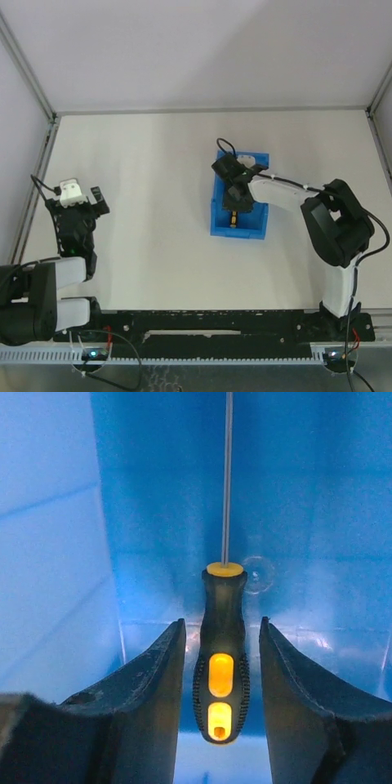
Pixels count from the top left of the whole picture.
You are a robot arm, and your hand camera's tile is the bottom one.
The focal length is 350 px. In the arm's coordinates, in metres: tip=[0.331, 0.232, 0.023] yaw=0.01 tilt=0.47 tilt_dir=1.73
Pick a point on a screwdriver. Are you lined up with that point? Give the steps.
Screwdriver: pixel (221, 661)
Going straight down, the gripper lands at: (222, 628)
Gap right in the image ≈ 0.001 m
Gap up in the image ≈ -0.011 m
Image right, in the arm's axes = (cos(yaw), sin(yaw)) = (cos(0.01), sin(0.01)) = (1.000, 0.010)
Image up, in the arm's axes = (-sin(yaw), cos(yaw)) = (-0.010, 1.000)
Move = gap right × image right + gap up × image up = 0.001 × (1.000, 0.010) + (-0.011) × (-0.010, 1.000) = (0.001, -0.011) m
Target = tip + move = (0.331, 0.232) + (0.001, -0.011) = (0.332, 0.221) m
Length of the move = √(0.001² + (-0.011)²) = 0.011 m
Lined up (within 0.02 m)? 0.011 < 0.02, so yes
